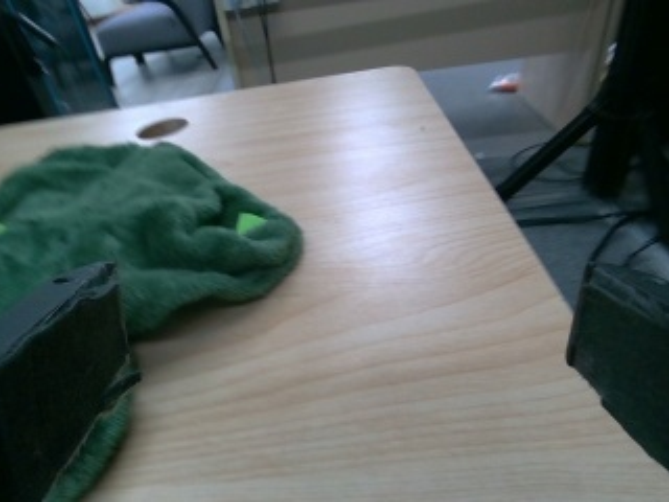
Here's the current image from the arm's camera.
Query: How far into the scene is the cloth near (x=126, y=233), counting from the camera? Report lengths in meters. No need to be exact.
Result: 0.21
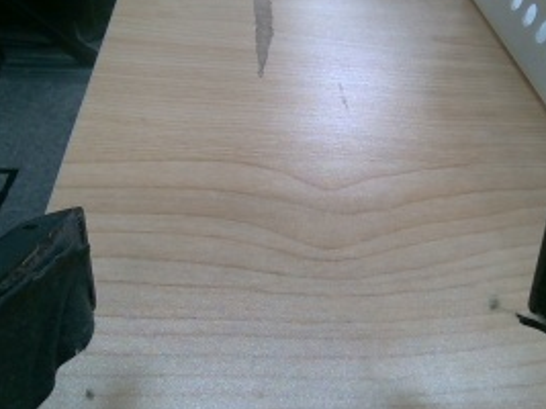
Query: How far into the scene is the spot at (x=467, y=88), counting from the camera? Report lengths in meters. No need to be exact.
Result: 0.21
